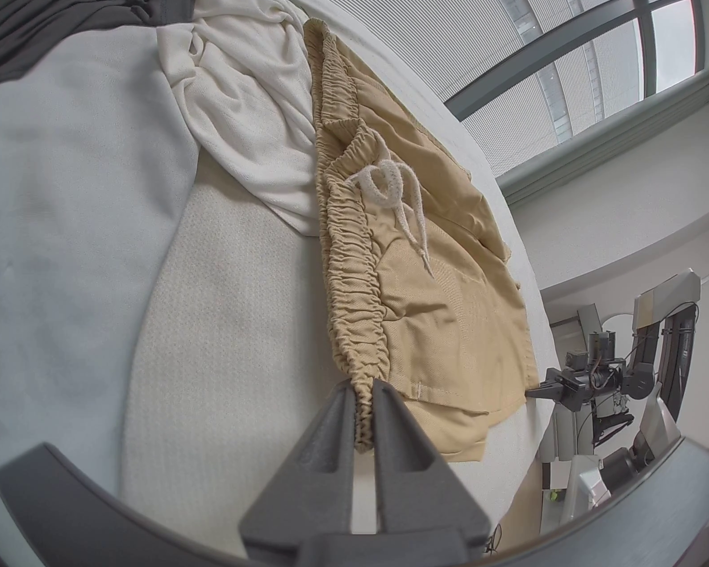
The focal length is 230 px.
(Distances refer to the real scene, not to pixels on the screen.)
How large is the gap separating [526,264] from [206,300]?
959 millimetres

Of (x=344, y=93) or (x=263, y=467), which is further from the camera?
(x=344, y=93)

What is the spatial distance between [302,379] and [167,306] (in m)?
0.065

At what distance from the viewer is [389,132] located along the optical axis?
15.1 cm

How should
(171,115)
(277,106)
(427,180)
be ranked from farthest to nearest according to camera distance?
(427,180)
(277,106)
(171,115)

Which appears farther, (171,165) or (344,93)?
(344,93)

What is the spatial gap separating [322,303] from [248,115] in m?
0.112

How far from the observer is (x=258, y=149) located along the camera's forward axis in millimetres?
107

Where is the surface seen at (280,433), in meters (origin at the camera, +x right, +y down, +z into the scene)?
(-0.030, 0.063, 0.085)

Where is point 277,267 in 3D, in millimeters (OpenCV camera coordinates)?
(-39, -8, 115)

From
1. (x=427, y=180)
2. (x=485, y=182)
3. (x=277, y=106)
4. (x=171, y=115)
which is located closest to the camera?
(x=171, y=115)

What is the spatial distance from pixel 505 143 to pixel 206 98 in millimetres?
1739

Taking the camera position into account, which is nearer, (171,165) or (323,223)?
(171,165)

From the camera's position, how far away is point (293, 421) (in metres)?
0.090

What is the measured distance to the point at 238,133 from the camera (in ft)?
0.312

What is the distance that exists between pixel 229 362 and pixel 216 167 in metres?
0.094

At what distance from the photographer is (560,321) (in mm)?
1719

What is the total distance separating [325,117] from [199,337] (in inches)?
5.74

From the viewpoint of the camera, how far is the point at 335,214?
116 mm

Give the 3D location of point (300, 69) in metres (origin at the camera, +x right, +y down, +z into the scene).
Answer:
(-0.037, -0.142, 0.114)

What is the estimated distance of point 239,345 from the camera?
0.089m

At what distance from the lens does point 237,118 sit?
9.3 centimetres

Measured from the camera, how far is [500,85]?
0.819 metres
